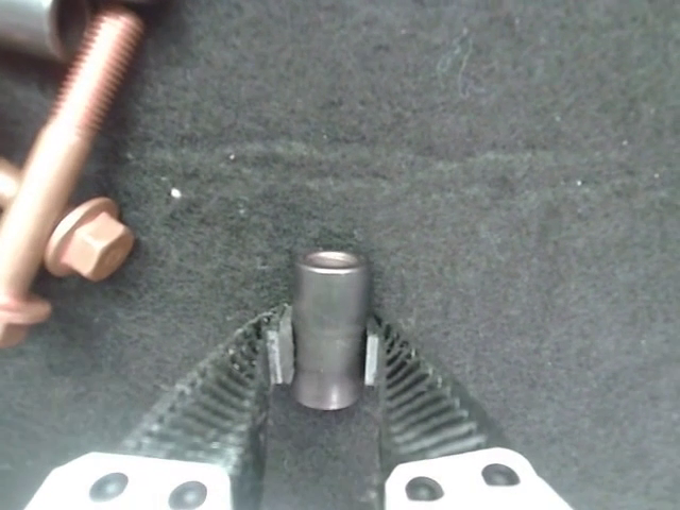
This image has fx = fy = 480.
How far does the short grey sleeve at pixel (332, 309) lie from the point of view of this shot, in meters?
0.107 m
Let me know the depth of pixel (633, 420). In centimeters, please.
12.5 cm
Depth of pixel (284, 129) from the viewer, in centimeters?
10.9 cm
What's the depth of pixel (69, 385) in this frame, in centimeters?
13.2 cm
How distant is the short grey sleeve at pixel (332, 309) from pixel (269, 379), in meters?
0.021 m
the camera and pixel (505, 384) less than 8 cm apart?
no
